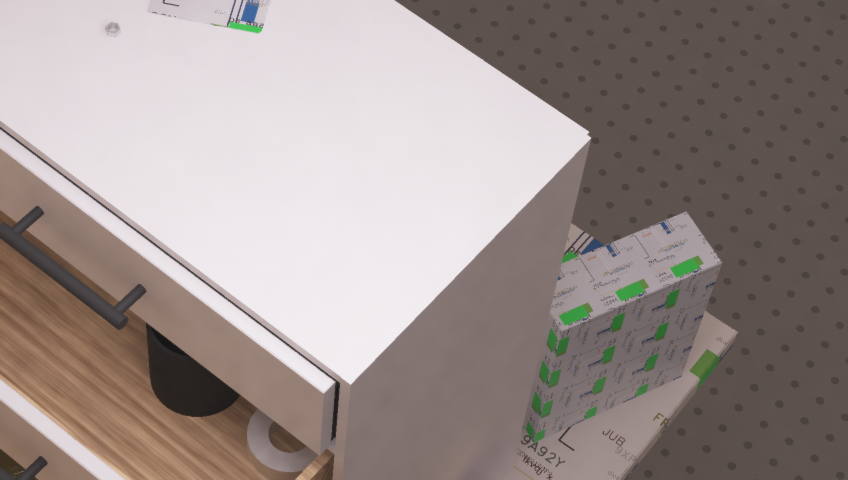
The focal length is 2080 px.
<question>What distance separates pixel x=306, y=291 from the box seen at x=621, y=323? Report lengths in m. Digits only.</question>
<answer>0.49</answer>
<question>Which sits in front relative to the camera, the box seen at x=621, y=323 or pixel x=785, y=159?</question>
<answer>box seen at x=621, y=323</answer>
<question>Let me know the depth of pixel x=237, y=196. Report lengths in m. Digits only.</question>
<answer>1.44</answer>
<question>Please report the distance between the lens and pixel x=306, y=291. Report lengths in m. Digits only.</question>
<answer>1.41</answer>
